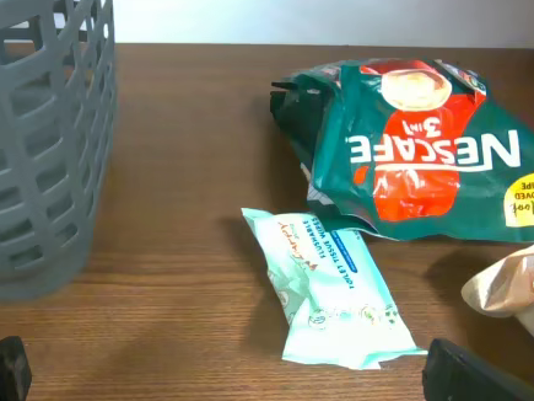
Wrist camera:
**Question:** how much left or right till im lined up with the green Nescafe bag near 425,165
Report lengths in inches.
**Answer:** 5.5 in right

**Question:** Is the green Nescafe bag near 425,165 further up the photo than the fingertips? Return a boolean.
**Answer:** True

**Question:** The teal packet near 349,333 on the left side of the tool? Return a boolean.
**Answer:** False

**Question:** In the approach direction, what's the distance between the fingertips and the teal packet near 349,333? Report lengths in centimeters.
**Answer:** ~9.4 cm

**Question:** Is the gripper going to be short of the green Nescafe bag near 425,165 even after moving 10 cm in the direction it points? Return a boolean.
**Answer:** True

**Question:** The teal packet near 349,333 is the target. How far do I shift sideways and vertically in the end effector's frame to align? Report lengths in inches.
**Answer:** 2.5 in right, 3.0 in down

